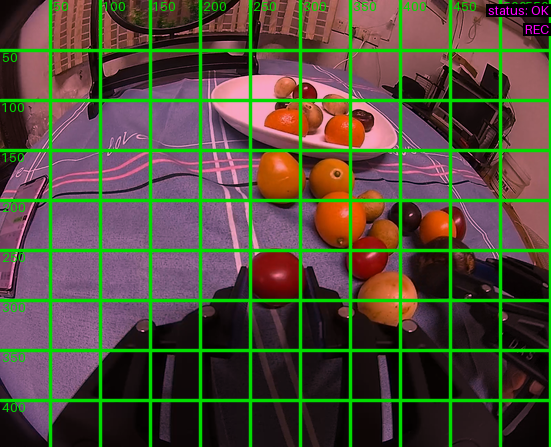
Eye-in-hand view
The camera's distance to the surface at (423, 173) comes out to 0.237 m.
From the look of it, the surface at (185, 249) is 0.130 m from the camera.
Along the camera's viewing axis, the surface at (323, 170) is 0.155 m out.
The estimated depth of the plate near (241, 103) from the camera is 0.267 m.
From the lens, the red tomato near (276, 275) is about 0.101 m away.
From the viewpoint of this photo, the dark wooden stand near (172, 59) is 0.301 m away.
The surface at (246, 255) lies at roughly 0.137 m from the camera.
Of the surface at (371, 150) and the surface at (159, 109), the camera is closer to the surface at (371, 150).
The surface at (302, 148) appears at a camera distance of 0.180 m.
